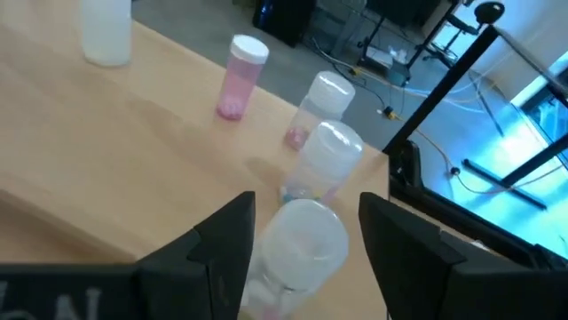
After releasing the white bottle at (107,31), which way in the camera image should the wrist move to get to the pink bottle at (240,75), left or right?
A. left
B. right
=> B.
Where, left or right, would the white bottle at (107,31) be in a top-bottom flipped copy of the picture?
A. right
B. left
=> B.
